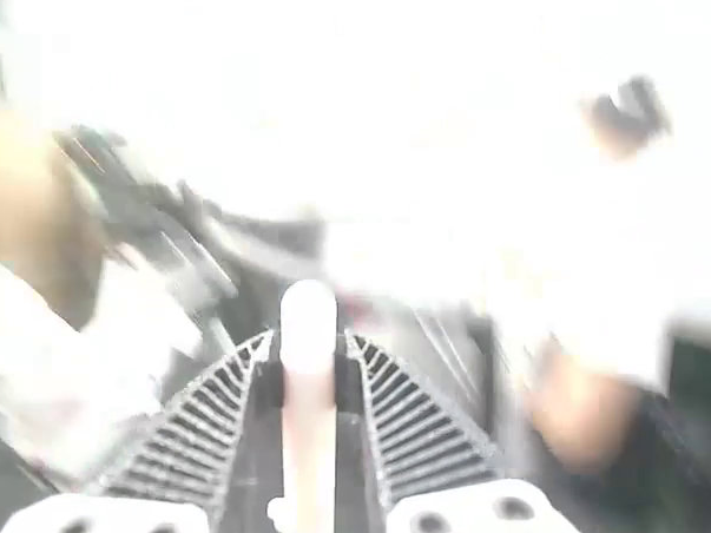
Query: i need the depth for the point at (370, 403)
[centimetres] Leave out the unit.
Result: 10.1
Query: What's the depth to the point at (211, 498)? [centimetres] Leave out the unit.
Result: 8.1
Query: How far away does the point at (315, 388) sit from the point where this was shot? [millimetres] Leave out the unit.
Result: 127
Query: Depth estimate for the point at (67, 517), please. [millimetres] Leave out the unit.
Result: 72
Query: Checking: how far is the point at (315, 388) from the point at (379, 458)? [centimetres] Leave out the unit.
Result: 4.1
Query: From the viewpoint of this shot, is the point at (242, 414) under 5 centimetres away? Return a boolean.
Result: false
